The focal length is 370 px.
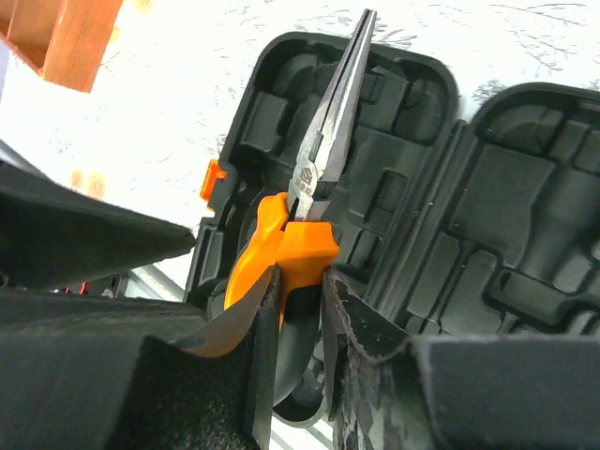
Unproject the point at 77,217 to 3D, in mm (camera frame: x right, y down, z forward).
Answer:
(-87, -4, 141)

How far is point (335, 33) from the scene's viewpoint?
262 mm

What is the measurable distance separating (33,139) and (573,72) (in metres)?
0.56

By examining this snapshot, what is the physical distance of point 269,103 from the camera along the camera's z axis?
25.8cm

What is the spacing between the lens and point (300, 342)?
0.15 m

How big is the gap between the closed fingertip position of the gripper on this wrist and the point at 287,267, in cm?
1.6

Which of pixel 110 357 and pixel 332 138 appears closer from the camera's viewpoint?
pixel 110 357

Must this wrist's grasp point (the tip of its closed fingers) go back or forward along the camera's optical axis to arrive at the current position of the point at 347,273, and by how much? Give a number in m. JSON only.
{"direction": "forward", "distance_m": 0.099}

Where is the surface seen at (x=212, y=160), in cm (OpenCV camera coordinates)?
(-7.7, -5.8, 31.2)

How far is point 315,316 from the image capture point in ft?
0.48

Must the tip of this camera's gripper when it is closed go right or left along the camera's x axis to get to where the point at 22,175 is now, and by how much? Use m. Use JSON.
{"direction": "left", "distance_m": 0.104}

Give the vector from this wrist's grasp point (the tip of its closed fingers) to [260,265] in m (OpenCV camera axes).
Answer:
(-0.018, -0.003, 0.012)

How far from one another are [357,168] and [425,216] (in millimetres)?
52

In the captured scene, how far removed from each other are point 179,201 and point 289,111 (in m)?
0.15

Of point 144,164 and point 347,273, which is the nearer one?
point 347,273

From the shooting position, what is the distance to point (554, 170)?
0.19m

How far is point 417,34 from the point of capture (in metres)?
0.23

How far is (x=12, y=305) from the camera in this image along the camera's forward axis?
101 mm

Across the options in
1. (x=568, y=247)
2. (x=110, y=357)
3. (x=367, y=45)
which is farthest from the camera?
(x=568, y=247)

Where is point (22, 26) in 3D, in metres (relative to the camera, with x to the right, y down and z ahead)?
(-0.301, -0.217, 0.390)

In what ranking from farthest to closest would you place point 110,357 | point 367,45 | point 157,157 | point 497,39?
1. point 157,157
2. point 497,39
3. point 367,45
4. point 110,357

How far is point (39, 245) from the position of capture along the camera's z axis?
0.474 ft

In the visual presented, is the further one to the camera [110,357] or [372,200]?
[372,200]

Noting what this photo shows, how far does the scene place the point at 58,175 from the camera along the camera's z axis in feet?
1.44

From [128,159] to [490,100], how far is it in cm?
33.5

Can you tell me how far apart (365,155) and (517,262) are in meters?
0.10

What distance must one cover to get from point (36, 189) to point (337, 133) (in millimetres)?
112
